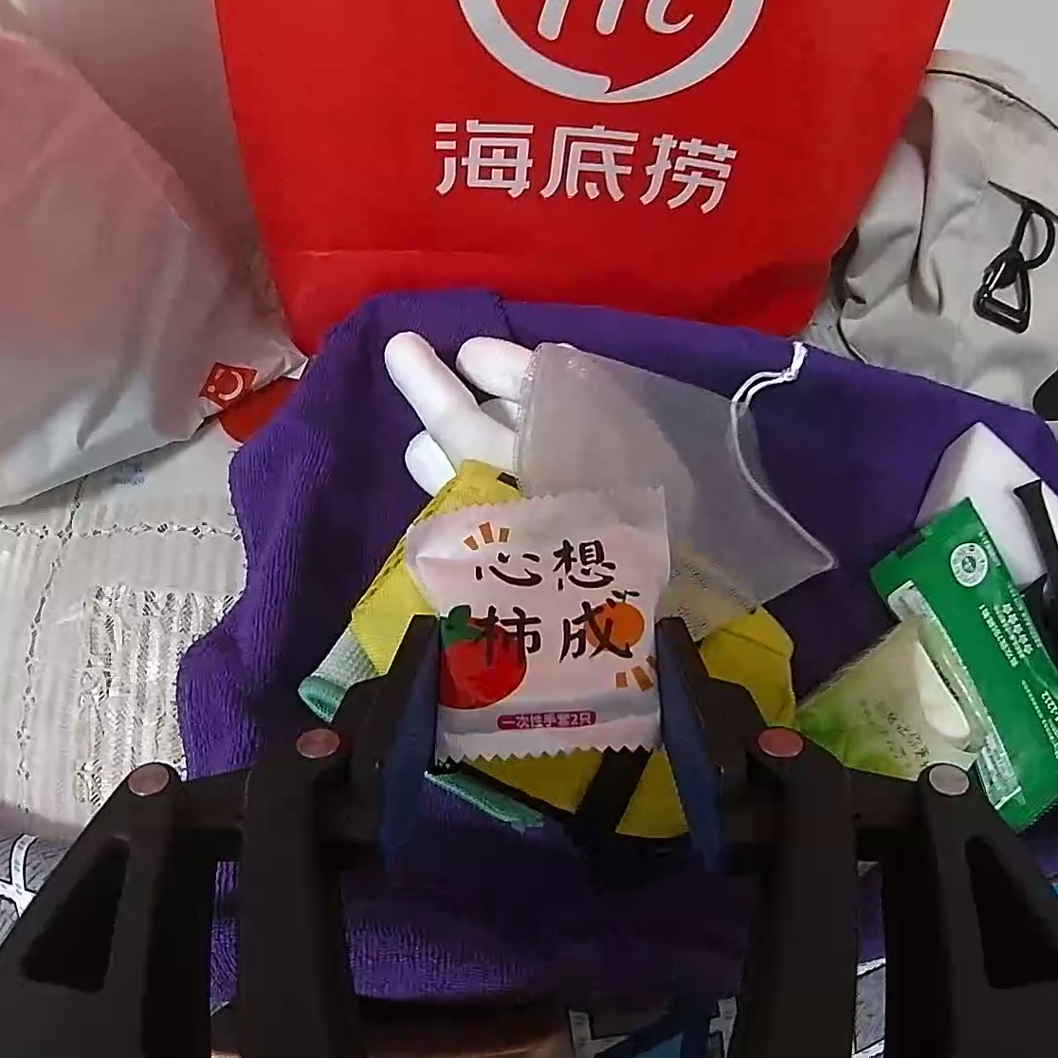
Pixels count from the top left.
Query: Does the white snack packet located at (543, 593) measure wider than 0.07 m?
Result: No.
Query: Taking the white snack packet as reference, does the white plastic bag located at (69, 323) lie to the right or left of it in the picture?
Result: Left.
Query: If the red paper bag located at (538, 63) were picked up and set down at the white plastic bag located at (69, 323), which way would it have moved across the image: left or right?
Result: Left.
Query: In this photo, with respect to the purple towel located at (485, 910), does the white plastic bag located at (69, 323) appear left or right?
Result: Left.
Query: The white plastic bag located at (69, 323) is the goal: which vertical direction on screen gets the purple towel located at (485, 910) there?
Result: Up.
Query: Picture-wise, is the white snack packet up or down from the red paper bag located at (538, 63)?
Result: Down.
